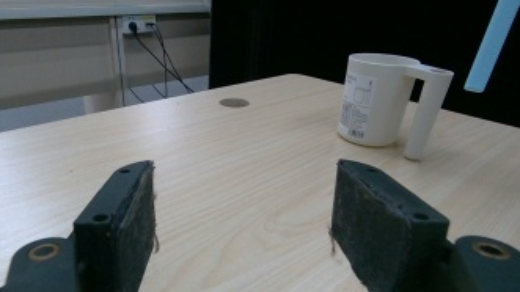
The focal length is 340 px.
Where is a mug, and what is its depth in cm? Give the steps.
Position in the image: (376, 96)
Opposite edges: (342, 89), (436, 116)
Span in pixels = √((436 - 342)² + (116 - 89)²) = 98 px
Physical span ≈ 10.0 cm
Depth = focal length × physical span / span in pixels = 340 × 10.0 / 98 = 34.7 cm
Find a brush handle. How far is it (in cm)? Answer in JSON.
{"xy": [498, 25], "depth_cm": 23.4}
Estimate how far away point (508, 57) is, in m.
0.754
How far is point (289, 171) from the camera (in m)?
0.350
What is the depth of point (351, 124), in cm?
40.2
